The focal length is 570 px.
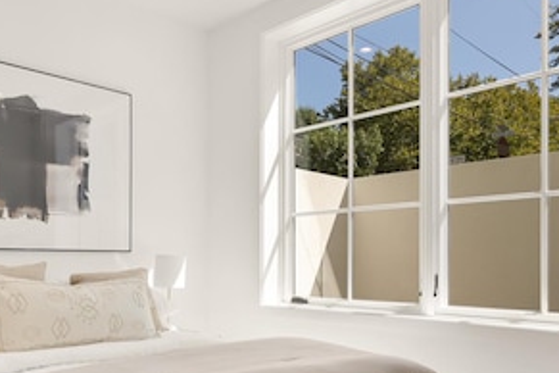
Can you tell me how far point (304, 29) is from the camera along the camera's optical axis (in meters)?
3.85

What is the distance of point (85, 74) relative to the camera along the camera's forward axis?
336 cm

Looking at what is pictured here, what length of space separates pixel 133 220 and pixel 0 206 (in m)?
0.90

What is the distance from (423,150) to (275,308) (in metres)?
1.28

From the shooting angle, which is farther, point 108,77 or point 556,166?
point 108,77

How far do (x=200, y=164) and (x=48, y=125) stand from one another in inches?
48.0

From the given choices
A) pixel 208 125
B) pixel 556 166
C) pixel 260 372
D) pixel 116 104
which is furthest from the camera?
pixel 208 125

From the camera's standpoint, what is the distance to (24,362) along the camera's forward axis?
185 centimetres

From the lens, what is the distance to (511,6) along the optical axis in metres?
3.11

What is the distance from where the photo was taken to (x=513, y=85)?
9.94 ft

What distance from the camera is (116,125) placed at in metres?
3.48

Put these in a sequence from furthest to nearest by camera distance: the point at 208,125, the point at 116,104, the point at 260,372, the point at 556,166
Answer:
1. the point at 208,125
2. the point at 116,104
3. the point at 556,166
4. the point at 260,372

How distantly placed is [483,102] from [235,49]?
1.70 m

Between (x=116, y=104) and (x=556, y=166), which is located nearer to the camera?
(x=556, y=166)

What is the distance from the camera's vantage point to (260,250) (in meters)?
3.71

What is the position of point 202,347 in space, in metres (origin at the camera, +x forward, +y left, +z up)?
(2.09, 0.30, -0.62)

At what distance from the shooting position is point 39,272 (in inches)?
100

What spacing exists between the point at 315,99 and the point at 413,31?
2.32 feet

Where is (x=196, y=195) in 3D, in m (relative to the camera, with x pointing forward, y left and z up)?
(3.98, 0.60, -0.07)

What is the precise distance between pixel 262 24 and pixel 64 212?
1.79 m

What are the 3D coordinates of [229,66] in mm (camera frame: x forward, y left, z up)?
(4058, 373, 818)

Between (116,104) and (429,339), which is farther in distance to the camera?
(116,104)

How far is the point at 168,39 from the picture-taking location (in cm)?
391
